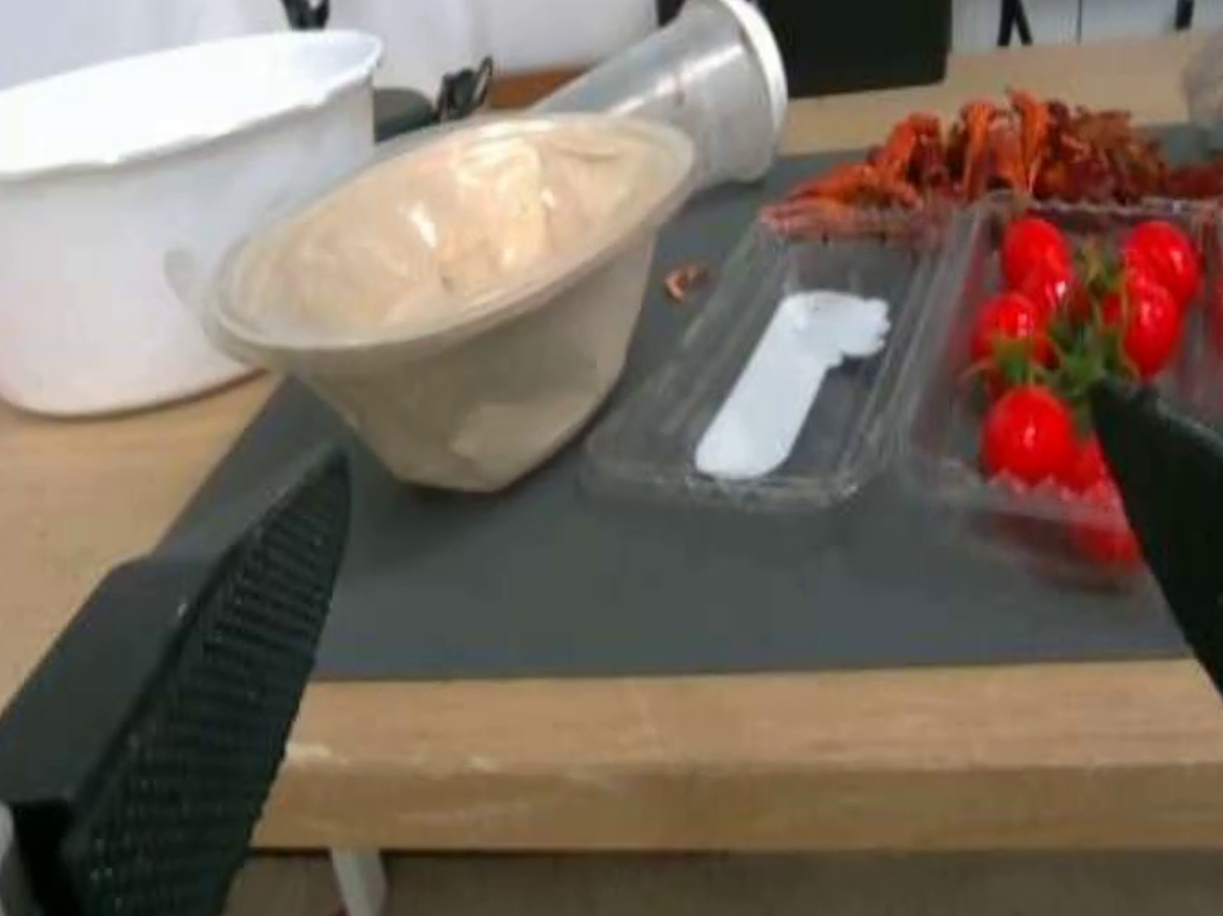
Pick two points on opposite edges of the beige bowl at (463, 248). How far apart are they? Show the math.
Real size: about 12.9 cm
Edge pixels: (359, 174), (621, 362)
Apparent size = sqrt((621 - 359)^2 + (362 - 174)^2) = 322 px
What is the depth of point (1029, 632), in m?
0.23
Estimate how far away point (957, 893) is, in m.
1.06
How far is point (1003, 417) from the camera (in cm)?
26.5
